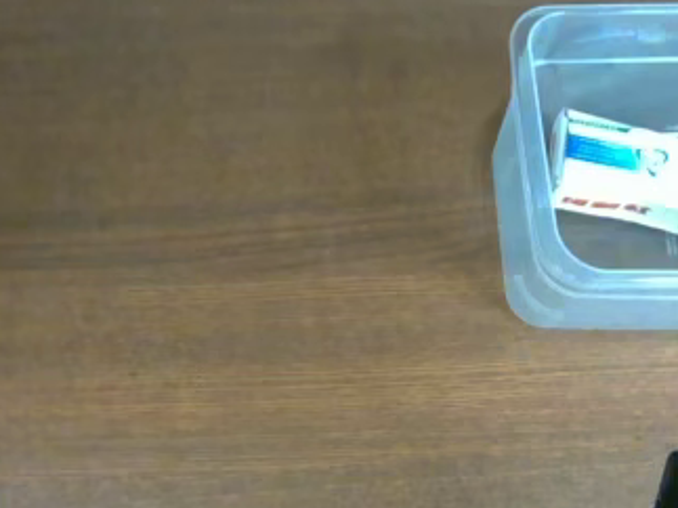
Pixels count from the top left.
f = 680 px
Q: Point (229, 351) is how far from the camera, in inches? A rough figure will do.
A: Point (229, 351) sits about 14 inches away.
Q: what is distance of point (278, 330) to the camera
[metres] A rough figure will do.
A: Close to 0.35 metres.
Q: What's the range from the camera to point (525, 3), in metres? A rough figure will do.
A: I'd estimate 0.43 metres.
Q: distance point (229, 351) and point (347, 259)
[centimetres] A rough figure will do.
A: My estimate is 8 centimetres.
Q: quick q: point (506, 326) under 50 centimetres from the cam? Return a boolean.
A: True
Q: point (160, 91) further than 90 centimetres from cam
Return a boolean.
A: False
